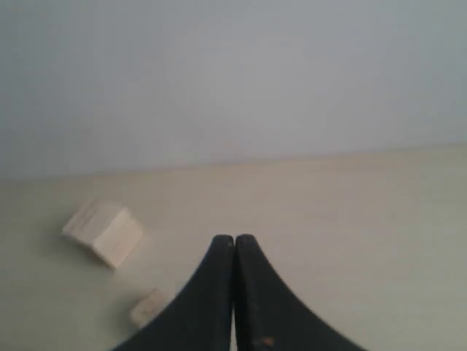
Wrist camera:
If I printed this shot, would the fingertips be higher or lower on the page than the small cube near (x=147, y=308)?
higher

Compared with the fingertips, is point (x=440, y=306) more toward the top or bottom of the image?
bottom

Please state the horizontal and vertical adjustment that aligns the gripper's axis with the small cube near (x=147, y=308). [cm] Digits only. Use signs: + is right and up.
-10.8, -27.4

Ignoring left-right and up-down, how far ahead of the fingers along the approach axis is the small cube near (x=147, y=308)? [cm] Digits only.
27.8

